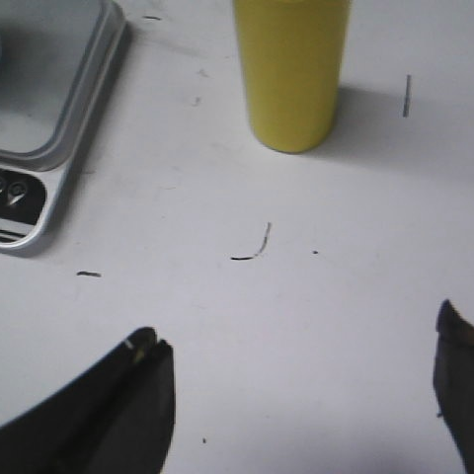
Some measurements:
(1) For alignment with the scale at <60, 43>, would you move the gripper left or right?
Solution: I'm going with left.
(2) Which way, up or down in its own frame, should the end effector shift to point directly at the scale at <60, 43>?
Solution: The gripper should go up.
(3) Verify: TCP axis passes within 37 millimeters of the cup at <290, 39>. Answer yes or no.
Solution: No
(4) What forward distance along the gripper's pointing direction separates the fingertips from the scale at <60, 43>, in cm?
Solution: 25.7 centimeters along the approach axis.
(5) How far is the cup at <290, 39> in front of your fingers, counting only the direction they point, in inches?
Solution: Around 6.6 inches forward.
